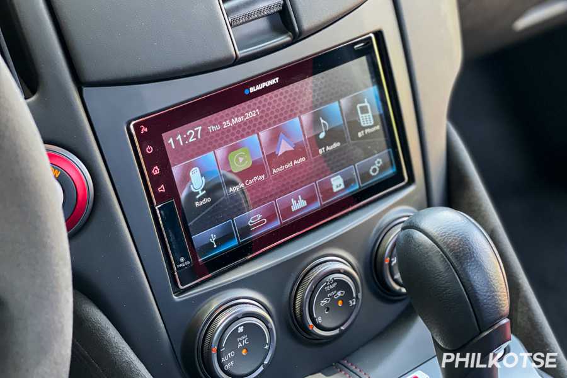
1. Would you mind estimating how wide the leather shift knob @ [452, 275] is? Tell me briefly.
Approximately 2.1 in.
2. The leather shift knob @ [452, 275] to the screen bezel @ [237, 97], how far? Tell me briefly.
Just about 6.8 in.
3. Which object is bigger overall: the screen bezel or the red ignition button? Answer in a sentence.
The bigger one is the screen bezel.
4. Quick one: depth of the leather shift knob @ [452, 275]? Tell me briefly.
Somewhere near 23.9 in.
5. Is the temperature dial @ [326, 298] more than 0.9 in in width? Answer yes or no.
Yes
6. Which is physically bigger? the car stereo display or the leather shift knob @ [452, 275]
Answer in a sentence.
The car stereo display is bigger in reality.
7. From where this photo was taken, how far away is the red ignition button? Answer in a sentence.
It's 25.1 in away.
8. Depth reading at the temperature dial @ [326, 298]? Answer in a sentence.
The camera is 28.6 in from the temperature dial @ [326, 298].
